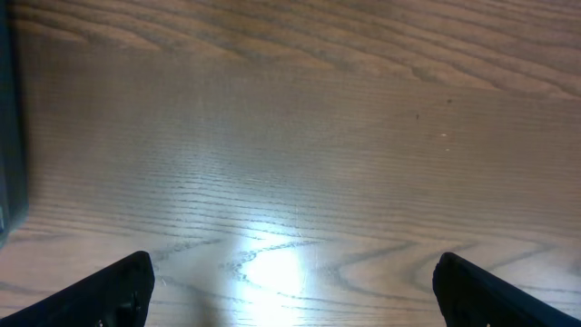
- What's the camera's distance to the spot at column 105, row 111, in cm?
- 26.6 cm.
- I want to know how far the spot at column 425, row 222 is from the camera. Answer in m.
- 0.339 m.
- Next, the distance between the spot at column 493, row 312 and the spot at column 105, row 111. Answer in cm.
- 30.5 cm.
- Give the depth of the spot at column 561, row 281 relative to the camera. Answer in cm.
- 38.8 cm.
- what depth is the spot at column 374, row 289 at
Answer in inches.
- 13.8 in.
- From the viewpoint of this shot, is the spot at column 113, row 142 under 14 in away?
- Yes.
